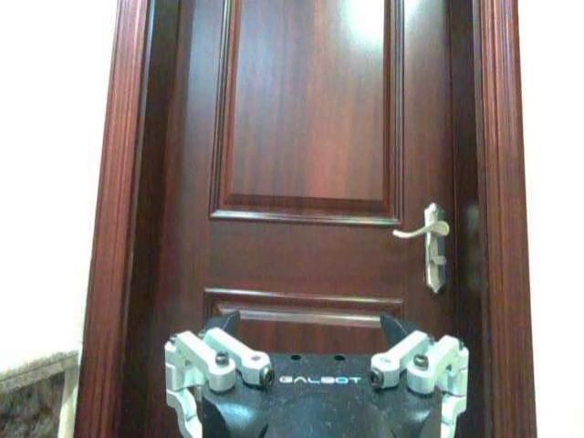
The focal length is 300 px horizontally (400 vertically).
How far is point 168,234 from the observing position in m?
0.68

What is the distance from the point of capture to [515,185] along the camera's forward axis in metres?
0.54

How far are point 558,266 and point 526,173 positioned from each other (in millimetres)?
140

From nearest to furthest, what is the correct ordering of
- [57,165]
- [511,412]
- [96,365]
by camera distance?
[511,412]
[96,365]
[57,165]

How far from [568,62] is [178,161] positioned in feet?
2.73

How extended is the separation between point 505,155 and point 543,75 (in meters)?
0.16

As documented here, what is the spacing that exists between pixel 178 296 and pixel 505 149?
2.317ft

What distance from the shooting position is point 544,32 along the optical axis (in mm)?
593

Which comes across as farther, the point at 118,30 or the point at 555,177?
the point at 118,30

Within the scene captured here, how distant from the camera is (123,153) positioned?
0.59m

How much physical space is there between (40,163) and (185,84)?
327 mm

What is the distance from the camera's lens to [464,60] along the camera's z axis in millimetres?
640

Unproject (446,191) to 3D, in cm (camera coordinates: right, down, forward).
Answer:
(33.3, -5.0, 66.0)

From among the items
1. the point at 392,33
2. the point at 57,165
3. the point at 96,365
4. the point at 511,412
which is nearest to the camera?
the point at 511,412

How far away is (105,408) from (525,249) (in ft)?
2.60

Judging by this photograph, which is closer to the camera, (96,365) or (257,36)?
(96,365)

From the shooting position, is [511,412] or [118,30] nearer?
[511,412]

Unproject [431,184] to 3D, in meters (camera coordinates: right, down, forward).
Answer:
(0.301, -0.061, 0.665)

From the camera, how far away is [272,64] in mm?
719

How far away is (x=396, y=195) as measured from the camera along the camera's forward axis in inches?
26.27

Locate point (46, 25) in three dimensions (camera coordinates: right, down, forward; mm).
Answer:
(-553, -323, 649)

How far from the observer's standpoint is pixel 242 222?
0.68 meters

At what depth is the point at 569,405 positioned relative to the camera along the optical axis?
51.8 cm
